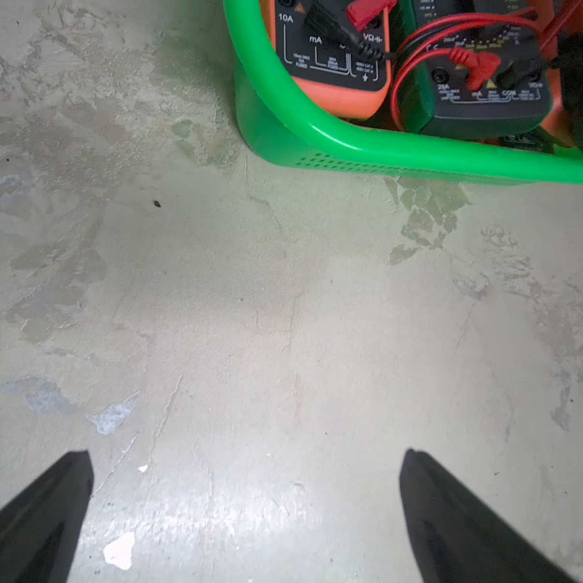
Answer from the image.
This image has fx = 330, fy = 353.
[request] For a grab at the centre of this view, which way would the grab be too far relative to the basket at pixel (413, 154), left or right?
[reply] left
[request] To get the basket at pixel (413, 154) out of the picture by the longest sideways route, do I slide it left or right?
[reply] left
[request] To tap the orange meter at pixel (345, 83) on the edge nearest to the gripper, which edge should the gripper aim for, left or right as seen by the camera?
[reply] left
